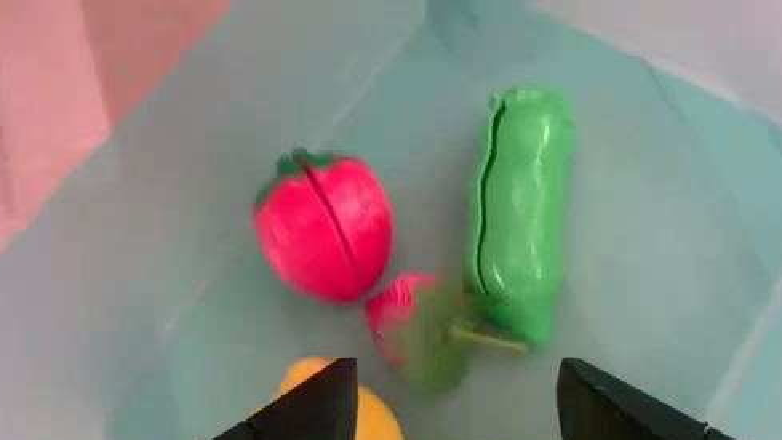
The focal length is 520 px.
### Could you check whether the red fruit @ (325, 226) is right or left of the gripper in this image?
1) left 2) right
1)

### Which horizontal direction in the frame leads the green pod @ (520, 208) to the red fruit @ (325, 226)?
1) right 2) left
2)

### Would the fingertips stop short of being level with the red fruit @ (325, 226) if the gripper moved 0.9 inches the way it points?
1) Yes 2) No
1)

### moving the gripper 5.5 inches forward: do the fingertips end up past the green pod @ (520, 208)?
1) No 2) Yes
2)

